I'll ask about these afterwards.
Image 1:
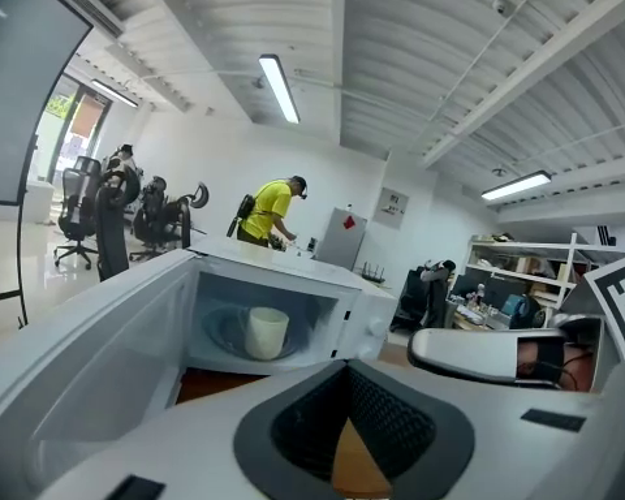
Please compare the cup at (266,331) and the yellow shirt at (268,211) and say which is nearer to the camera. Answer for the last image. the cup
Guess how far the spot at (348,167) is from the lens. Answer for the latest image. about 3.21 m
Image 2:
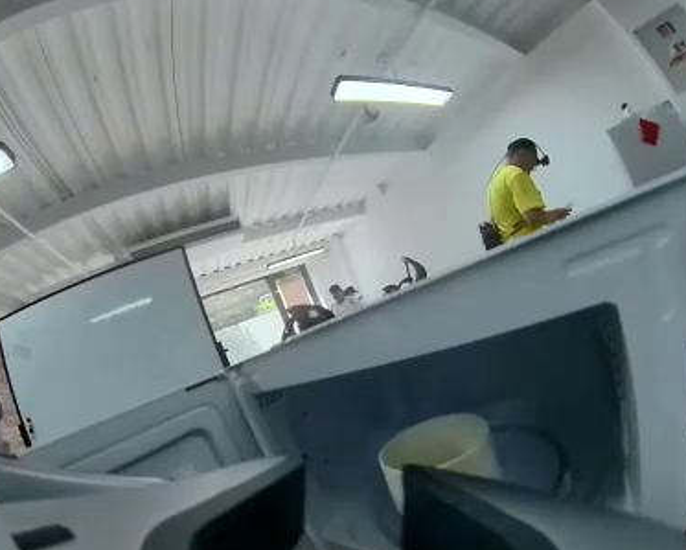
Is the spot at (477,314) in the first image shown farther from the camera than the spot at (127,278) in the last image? yes
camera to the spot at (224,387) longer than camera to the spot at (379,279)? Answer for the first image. no
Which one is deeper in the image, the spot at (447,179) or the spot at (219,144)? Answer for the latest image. the spot at (447,179)
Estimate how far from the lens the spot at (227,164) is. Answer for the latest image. about 2.51 m
